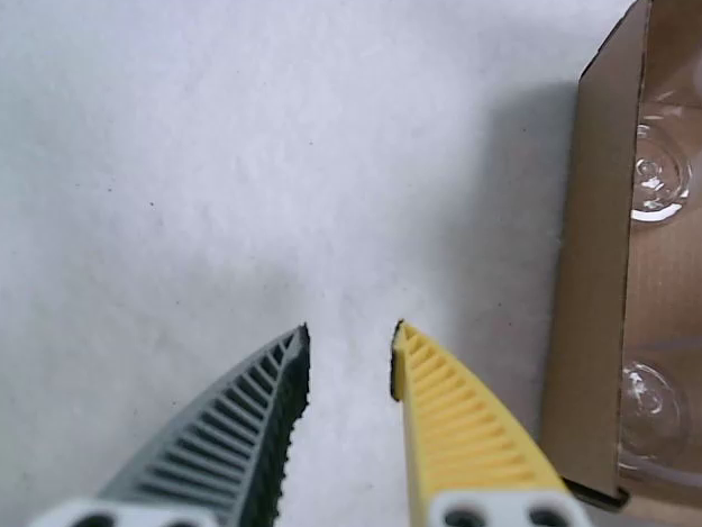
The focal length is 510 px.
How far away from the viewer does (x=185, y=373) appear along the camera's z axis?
0.167 m

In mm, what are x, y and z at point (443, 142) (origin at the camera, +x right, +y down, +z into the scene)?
(34, -45, 189)

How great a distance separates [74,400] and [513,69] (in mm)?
196

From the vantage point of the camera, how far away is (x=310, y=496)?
0.519 feet

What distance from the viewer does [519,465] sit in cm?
8.0

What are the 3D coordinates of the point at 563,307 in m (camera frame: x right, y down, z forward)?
(0.069, 0.014, 0.166)

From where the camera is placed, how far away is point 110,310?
0.172m

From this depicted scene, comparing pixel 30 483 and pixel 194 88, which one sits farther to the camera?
pixel 194 88

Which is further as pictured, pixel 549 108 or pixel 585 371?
pixel 549 108

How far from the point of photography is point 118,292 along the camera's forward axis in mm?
174

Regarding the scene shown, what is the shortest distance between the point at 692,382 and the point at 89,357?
19.7cm

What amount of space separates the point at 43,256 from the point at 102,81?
0.232 feet

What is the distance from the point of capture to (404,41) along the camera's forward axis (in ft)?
0.656

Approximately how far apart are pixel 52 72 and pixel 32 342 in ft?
0.339

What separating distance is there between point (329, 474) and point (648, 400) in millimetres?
104

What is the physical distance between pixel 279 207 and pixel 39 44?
118mm

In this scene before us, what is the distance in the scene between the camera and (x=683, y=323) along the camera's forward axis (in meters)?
0.170

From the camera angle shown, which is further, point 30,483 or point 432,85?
point 432,85

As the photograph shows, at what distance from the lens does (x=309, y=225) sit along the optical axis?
180mm

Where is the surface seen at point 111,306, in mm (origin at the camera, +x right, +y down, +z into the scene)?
(-81, 14, 173)

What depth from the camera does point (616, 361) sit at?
125mm
